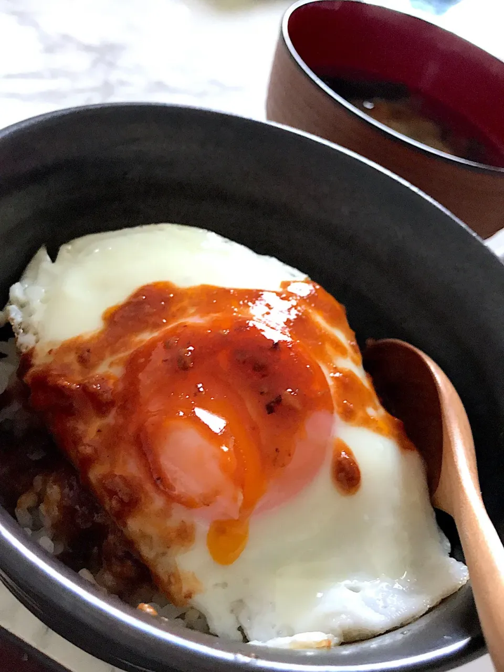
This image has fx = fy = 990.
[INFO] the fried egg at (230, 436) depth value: 21.1 centimetres
